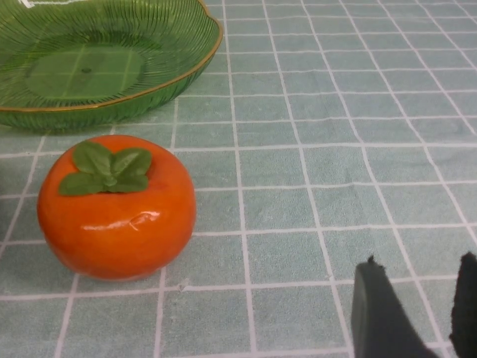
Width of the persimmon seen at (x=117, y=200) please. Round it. around 3 inches
